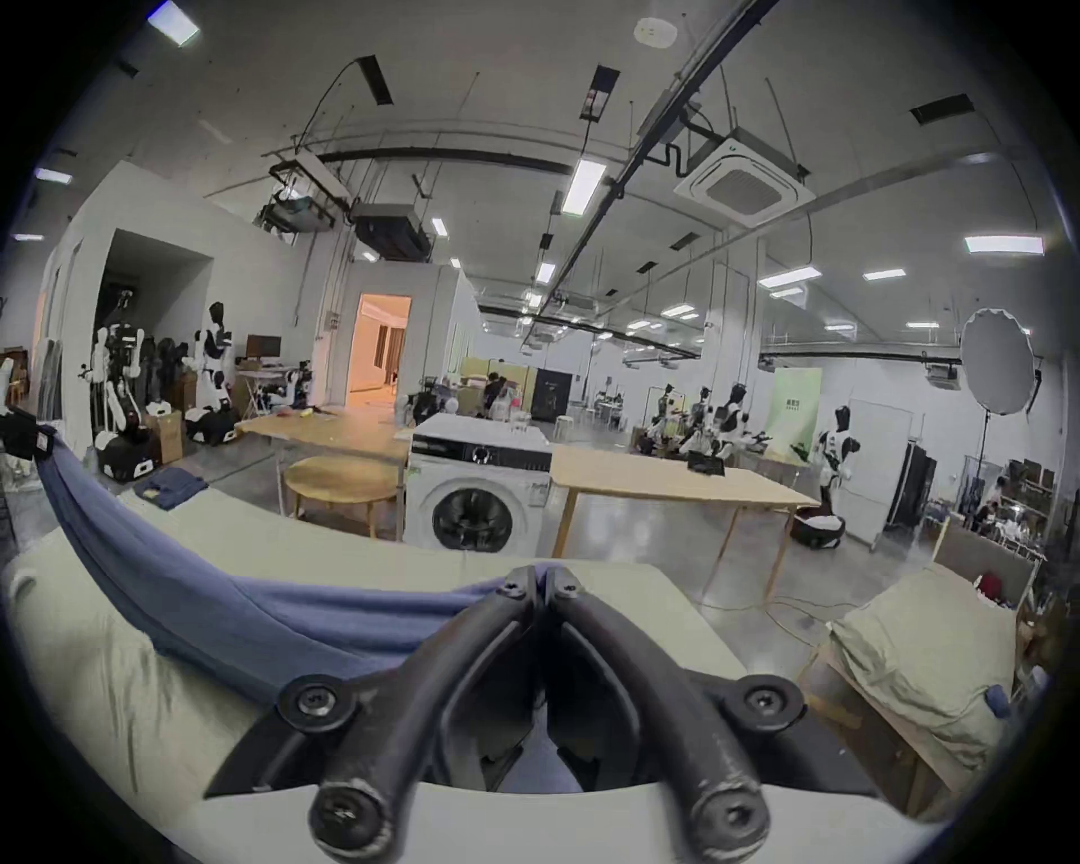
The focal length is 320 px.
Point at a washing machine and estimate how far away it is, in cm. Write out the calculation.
Location: (478, 481)
Endpoints: (407, 477), (547, 494)
Size in the image = sqrt((547 - 407)^2 + (494 - 477)^2) = 141 px
Real size ≈ 58.3 cm
Distance from the camera = focal length * real size / size in the image = 320 * 58.3 / 141 = 132.3 cm
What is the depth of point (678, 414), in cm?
627.0
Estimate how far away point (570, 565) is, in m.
0.94
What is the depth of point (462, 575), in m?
0.79
